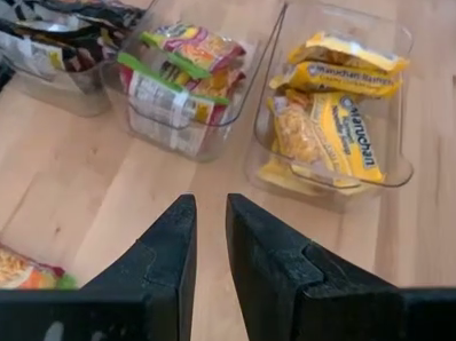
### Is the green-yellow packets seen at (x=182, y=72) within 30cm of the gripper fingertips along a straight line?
no

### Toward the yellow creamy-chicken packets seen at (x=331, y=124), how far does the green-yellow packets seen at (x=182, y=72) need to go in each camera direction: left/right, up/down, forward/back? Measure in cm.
right by 17.6cm, then down by 6.8cm, then back by 3.6cm

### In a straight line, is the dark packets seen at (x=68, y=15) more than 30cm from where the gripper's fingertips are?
yes

